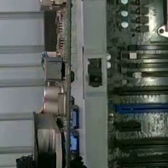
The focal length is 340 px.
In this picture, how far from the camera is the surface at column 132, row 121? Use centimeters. 39.9 cm
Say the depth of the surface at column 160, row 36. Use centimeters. 39.7 cm
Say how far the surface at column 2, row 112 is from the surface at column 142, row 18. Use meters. 0.195 m
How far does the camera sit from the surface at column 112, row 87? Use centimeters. 39.3 cm
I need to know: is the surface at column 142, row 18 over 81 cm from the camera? No
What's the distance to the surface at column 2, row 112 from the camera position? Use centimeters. 39.3 cm
